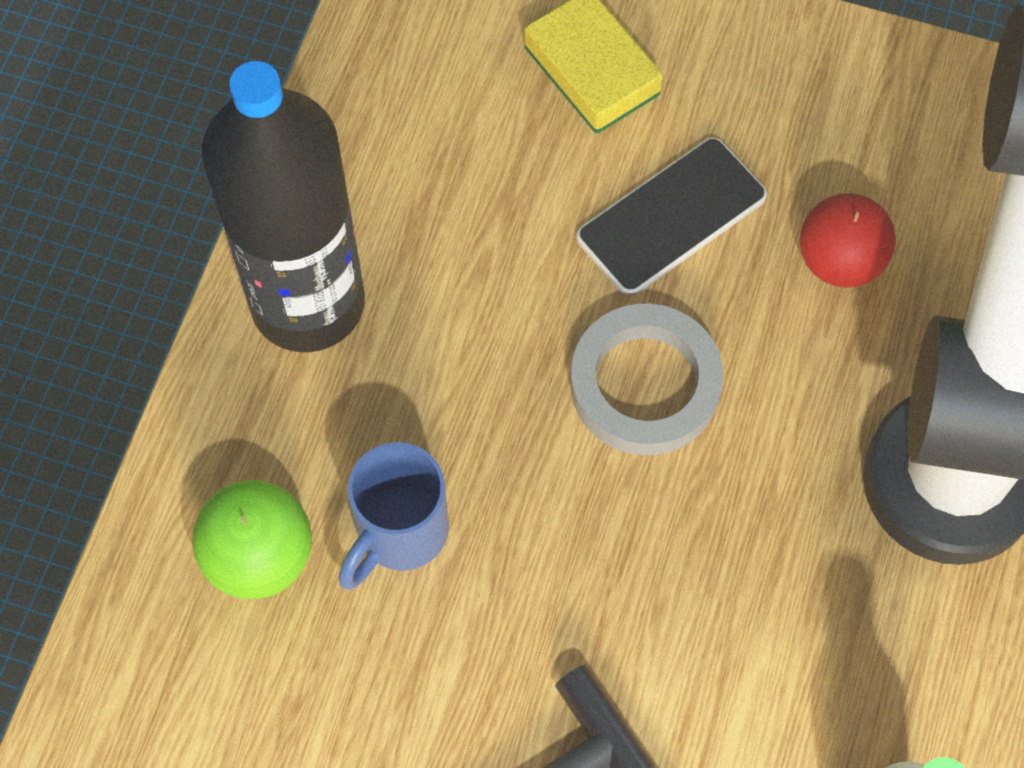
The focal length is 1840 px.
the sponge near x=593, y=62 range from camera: 4.7 feet.
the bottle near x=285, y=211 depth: 3.9 feet.
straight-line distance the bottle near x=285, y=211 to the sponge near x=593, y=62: 1.2 feet.
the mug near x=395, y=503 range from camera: 4.4 feet.
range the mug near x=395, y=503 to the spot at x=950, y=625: 1.3 feet.
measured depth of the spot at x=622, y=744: 4.1 feet.
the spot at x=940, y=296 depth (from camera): 4.6 feet.
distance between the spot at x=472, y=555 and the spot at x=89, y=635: 0.9 feet.
